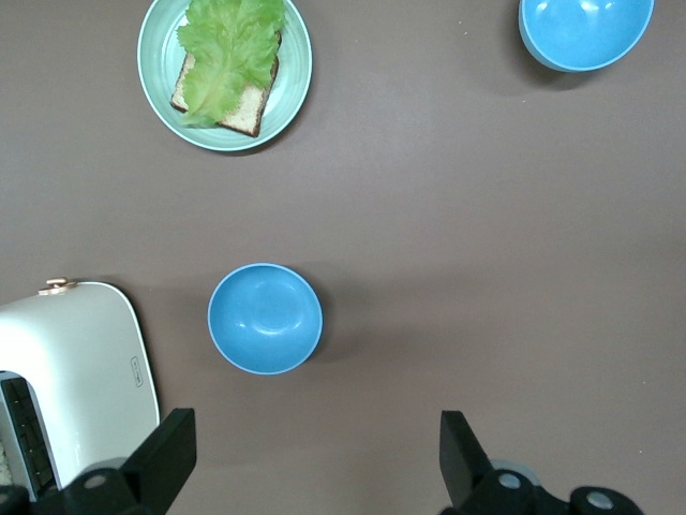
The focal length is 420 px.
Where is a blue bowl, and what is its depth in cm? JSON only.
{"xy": [570, 34], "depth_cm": 46.9}
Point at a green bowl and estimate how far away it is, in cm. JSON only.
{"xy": [161, 53], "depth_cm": 48.5}
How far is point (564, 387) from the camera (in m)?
0.54
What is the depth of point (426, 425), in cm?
55.7
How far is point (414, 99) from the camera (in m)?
0.49
